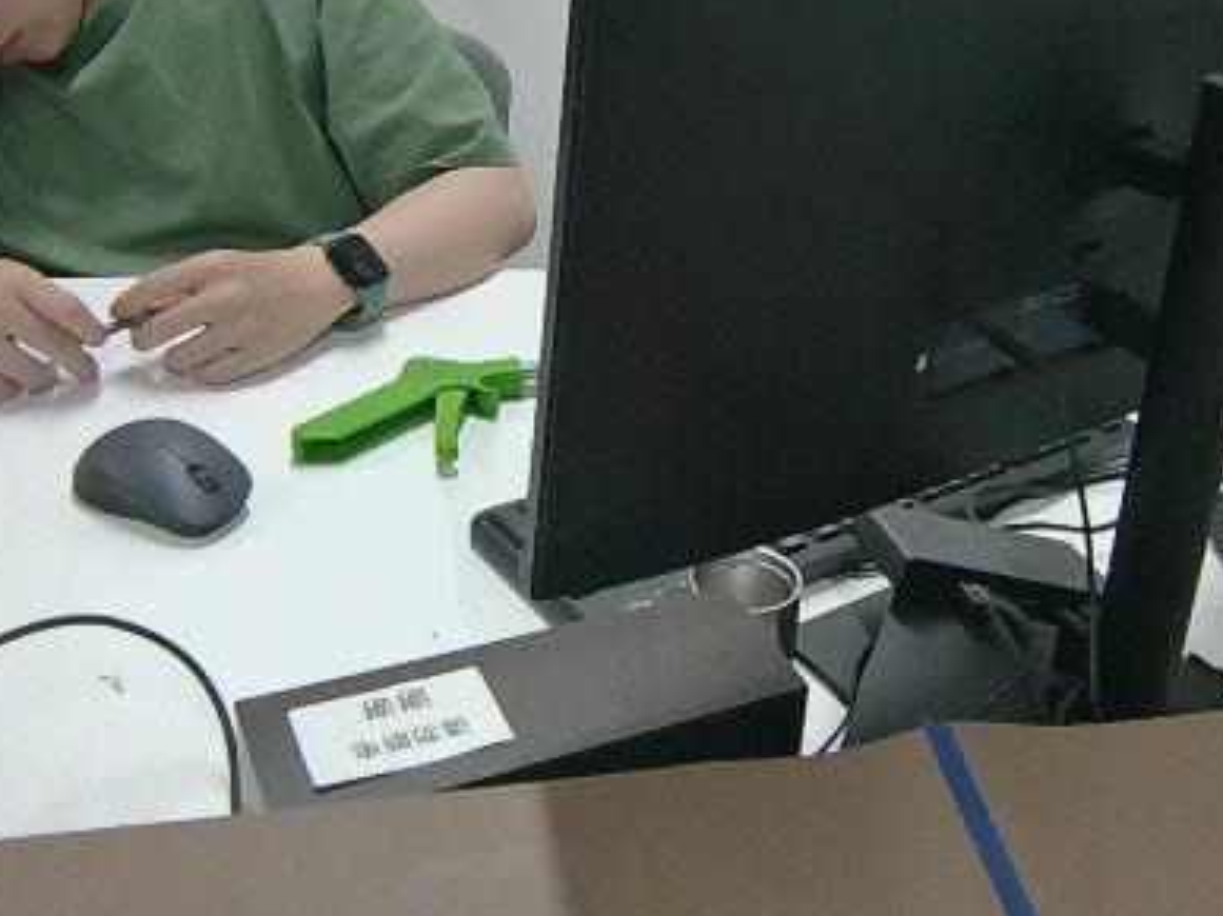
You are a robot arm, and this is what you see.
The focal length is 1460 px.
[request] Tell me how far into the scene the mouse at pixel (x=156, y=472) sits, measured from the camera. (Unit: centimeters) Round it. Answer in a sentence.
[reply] The distance between the lens and the mouse at pixel (x=156, y=472) is 81 centimeters.
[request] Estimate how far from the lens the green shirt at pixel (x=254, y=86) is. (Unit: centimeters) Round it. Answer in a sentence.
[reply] The camera sees the green shirt at pixel (x=254, y=86) at a depth of 118 centimeters.
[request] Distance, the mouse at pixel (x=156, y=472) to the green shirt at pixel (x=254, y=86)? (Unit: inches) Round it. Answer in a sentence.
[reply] The real-world distance between the mouse at pixel (x=156, y=472) and the green shirt at pixel (x=254, y=86) is approximately 18 inches.
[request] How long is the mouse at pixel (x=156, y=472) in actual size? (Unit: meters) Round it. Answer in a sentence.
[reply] The object referred to as the mouse at pixel (x=156, y=472) is roughly 0.10 meters long.
